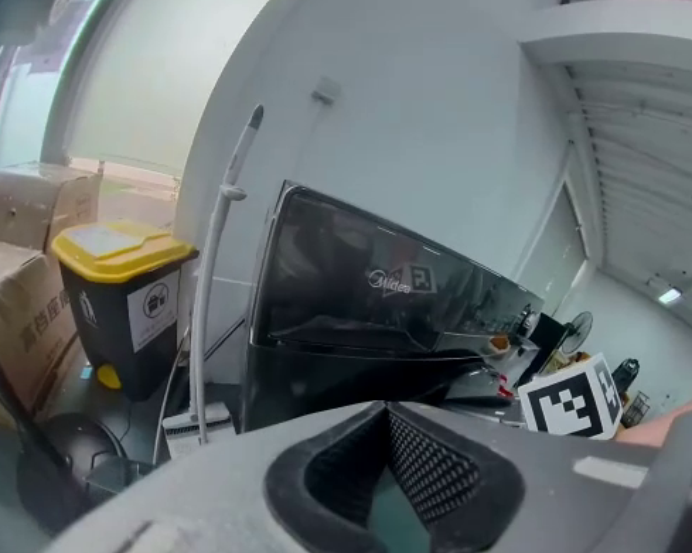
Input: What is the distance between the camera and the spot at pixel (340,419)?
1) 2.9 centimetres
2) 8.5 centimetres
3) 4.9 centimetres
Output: 2) 8.5 centimetres
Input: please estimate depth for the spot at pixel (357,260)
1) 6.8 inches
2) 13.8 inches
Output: 1) 6.8 inches
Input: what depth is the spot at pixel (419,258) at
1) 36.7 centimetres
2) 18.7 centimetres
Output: 2) 18.7 centimetres
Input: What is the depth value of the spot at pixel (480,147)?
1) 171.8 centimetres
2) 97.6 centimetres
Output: 2) 97.6 centimetres
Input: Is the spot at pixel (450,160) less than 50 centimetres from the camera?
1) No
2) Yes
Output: 1) No
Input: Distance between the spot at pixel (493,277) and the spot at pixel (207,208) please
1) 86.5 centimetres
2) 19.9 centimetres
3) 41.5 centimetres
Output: 1) 86.5 centimetres
